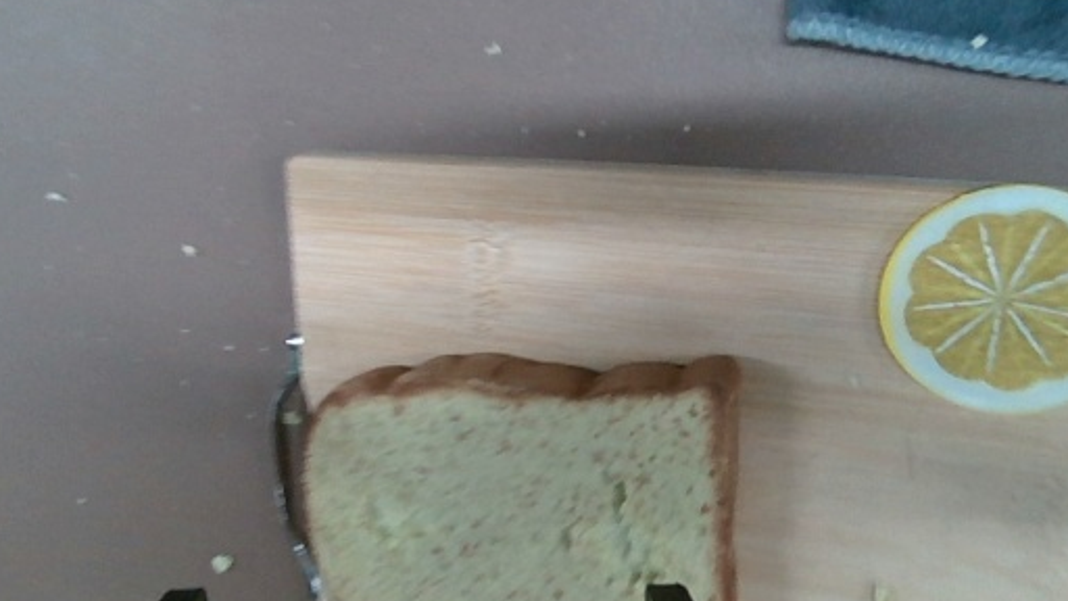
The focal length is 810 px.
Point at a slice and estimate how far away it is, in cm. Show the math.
Position in the image: (520, 524)
Edges: (306, 524), (732, 531)
Size in the image = √((732 − 306)² + (531 − 524)²) = 426 px
True size ≈ 14.1 cm
Depth = focal length × true size / size in the image = 810 × 14.1 / 426 = 26.8 cm
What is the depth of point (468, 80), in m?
0.245
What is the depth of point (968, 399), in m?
0.210
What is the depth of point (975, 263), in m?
0.200
